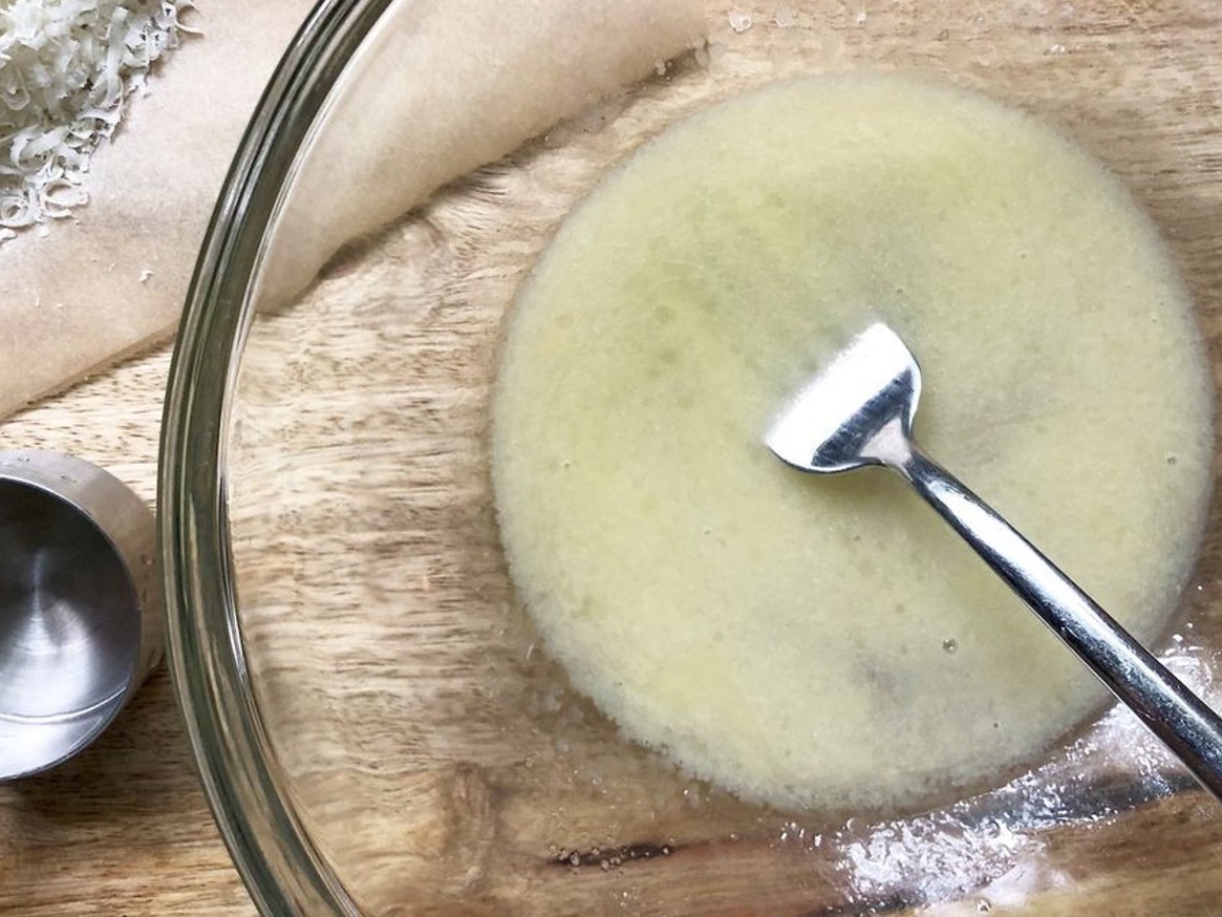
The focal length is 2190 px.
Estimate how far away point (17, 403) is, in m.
0.362
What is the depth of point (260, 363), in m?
0.330
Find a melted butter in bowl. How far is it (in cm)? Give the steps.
Location: (854, 559)
Edge pixels: (647, 743), (1049, 134)
Size in the image = sqrt((1049 - 647)**2 + (743 - 134)**2) = 730 px
Actual size ~ 11.6 cm
Distance = focal length * actual size / size in the image = 2190 * 11.6 / 730 = 34.8 cm
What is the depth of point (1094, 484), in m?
0.347
